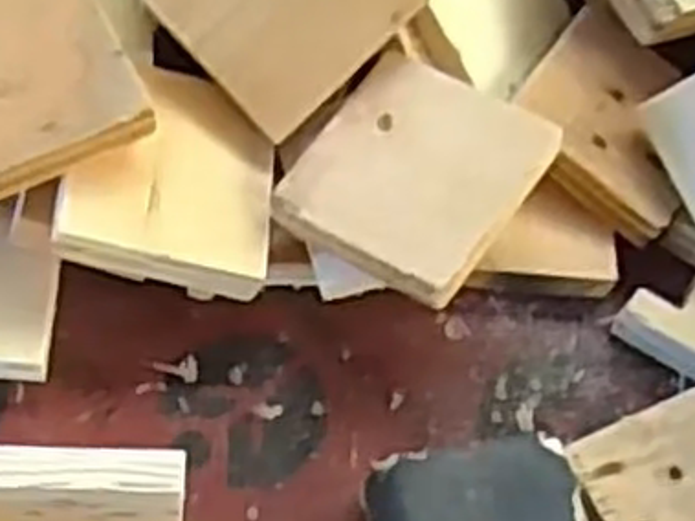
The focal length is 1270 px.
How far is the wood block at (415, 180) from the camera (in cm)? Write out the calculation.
Endpoints: (476, 89), (349, 263)
True size ≈ 8.7 cm
Apparent size = sqrt((476 - 349)^2 + (263 - 89)^2) = 215 px
Distance from the camera = focal length * true size / apparent size = 1270 * 8.7 / 215 = 51.4 cm
